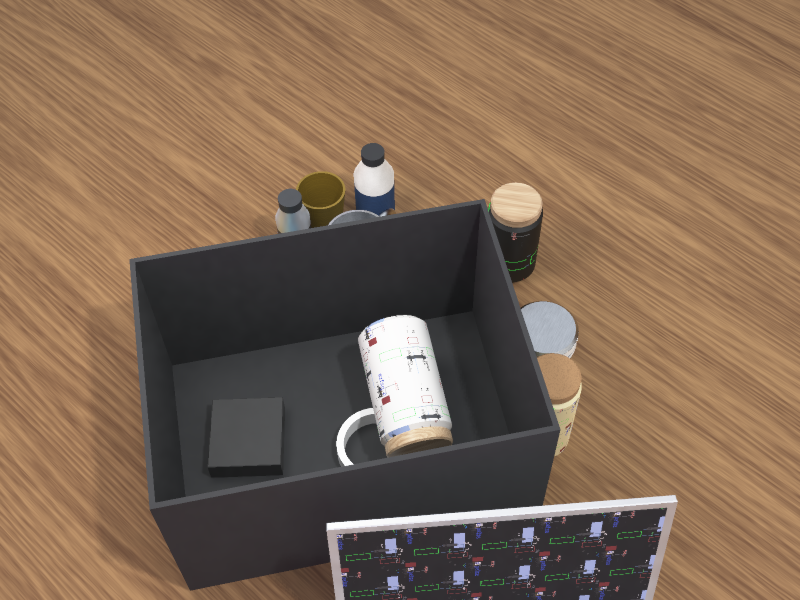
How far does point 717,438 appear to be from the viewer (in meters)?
1.29

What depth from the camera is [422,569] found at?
106.3cm

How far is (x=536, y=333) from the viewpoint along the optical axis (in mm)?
1334

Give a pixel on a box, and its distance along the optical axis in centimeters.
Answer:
(247,437), 126.1 centimeters

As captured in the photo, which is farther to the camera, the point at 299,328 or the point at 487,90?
the point at 487,90

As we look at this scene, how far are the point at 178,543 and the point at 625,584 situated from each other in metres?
0.46

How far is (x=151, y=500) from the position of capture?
101.4 cm

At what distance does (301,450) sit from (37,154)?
2.070ft

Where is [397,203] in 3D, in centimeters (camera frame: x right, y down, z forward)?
(-0.3, -13.5, 150.1)

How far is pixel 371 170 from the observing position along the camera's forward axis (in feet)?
4.51

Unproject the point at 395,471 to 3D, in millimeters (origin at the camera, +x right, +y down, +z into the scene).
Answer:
(-4, 168, 1051)

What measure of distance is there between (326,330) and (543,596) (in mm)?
436

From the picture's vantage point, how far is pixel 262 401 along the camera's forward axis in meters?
1.29

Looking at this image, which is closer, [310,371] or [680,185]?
[310,371]

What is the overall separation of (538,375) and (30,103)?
0.95 m

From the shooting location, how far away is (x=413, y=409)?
3.901 feet

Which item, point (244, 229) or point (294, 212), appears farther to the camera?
point (244, 229)

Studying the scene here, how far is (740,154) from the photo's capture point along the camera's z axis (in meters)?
1.54
